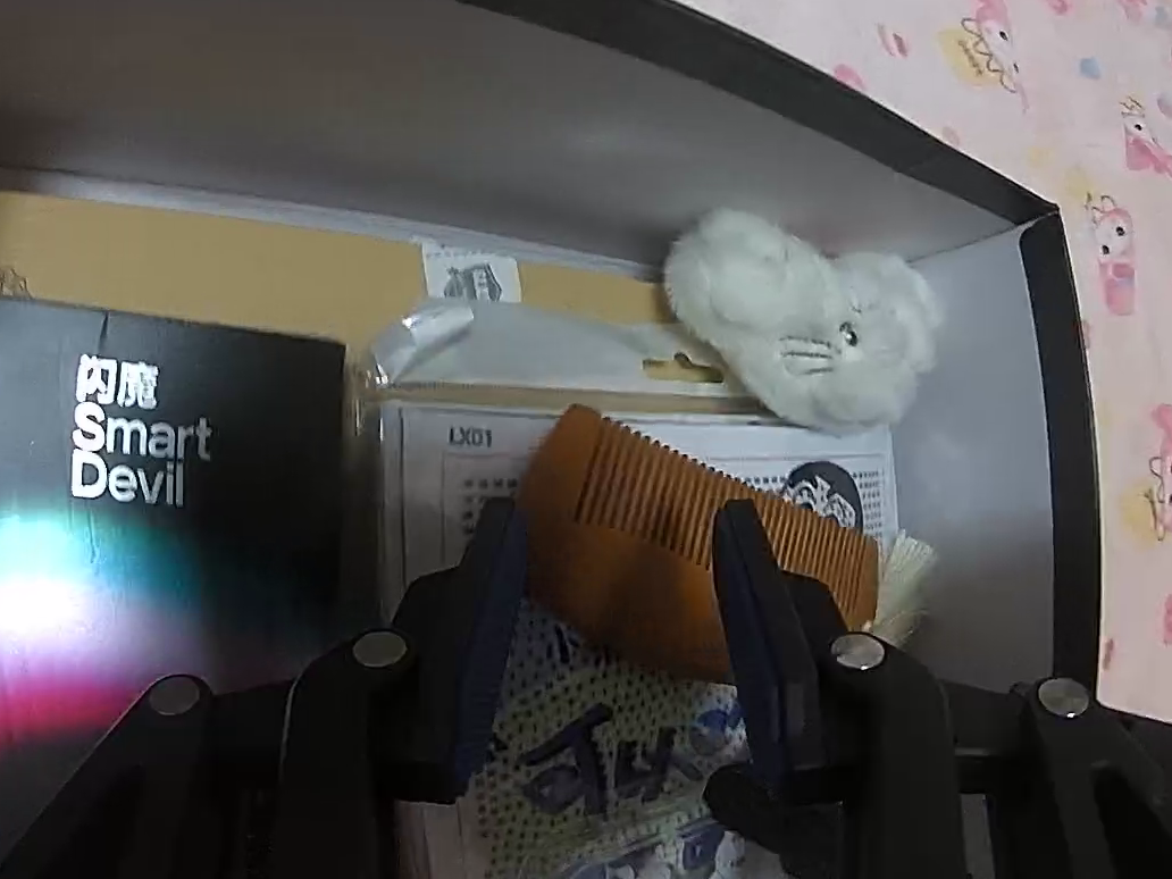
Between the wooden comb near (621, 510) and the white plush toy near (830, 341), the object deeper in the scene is the white plush toy.
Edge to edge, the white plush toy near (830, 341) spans 4.4 centimeters.
